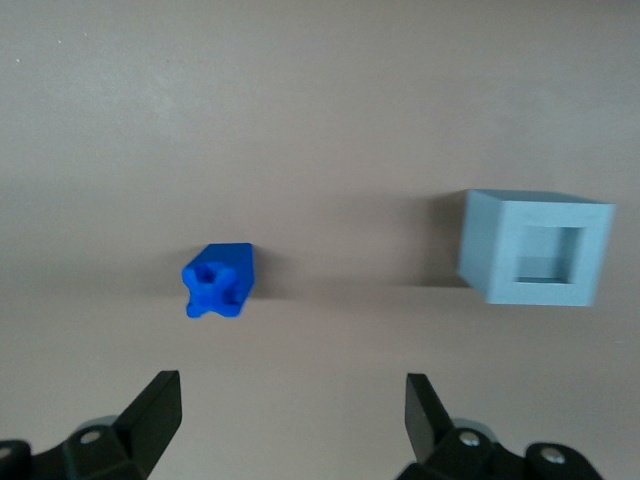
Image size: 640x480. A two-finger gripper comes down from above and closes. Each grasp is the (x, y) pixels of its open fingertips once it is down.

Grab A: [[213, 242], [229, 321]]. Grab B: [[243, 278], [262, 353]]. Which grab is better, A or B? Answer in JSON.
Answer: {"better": "A", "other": "finger_hits_object"}

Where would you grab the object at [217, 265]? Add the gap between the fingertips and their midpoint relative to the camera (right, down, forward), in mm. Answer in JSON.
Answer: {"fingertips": [[205, 244], [224, 321]], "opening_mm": 75, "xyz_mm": [-98, 39, 345]}

